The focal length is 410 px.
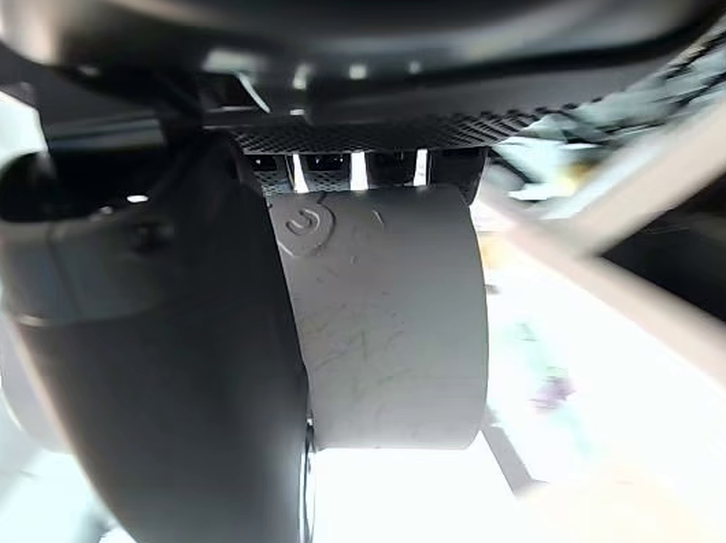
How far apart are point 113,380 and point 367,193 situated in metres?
0.067

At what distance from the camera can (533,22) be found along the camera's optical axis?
0.043 metres

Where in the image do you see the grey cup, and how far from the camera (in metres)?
[384,335], 0.088 metres

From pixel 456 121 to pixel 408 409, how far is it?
59mm

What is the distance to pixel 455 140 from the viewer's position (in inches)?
3.34

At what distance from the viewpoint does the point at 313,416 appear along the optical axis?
88mm

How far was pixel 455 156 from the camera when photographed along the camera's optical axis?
108 millimetres

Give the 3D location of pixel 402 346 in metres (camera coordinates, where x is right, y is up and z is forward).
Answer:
(0.008, -0.016, 0.088)

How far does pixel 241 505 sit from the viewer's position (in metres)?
0.064

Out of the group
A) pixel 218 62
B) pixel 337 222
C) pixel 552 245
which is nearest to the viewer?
pixel 218 62

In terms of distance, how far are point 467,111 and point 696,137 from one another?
0.663 meters

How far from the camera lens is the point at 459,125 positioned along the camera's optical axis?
0.076 meters

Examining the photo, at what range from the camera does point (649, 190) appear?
525mm

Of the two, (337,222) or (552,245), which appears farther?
(552,245)

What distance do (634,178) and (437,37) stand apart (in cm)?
63.1

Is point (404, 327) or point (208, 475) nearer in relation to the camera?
point (208, 475)

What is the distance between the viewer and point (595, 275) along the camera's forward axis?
1.434 feet

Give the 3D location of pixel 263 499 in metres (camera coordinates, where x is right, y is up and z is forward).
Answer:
(-0.016, -0.037, 0.067)
